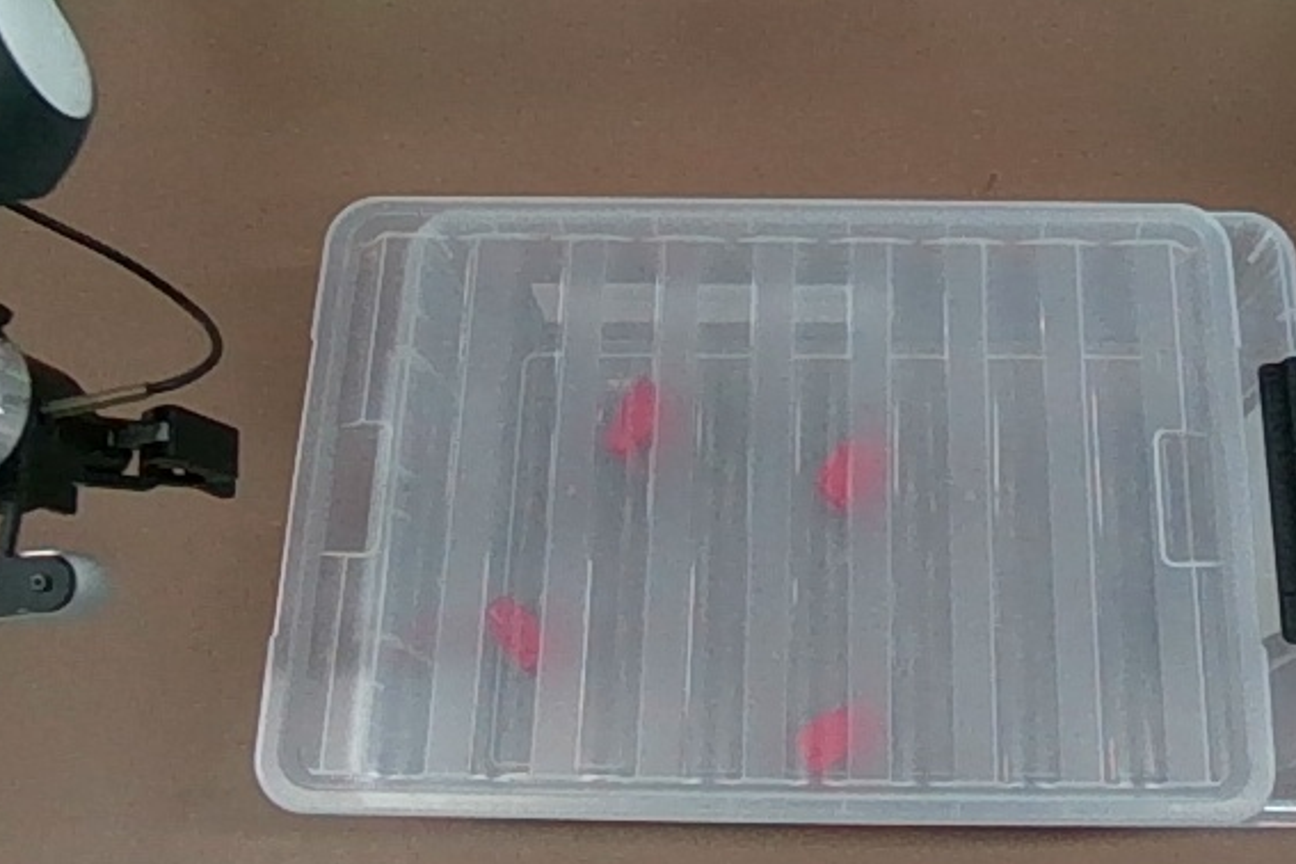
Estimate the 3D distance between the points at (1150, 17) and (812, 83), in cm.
28.9
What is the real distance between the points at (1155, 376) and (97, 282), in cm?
81.8
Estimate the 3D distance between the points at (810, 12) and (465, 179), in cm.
31.6
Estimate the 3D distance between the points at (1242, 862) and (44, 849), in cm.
81.8
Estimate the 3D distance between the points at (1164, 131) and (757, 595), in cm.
55.4
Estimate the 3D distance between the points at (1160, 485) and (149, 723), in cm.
71.7
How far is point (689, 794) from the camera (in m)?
0.85
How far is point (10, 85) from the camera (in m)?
0.55
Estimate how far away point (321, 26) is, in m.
1.27
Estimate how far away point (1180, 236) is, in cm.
98.0
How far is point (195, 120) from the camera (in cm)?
123.9
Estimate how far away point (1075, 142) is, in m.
1.22
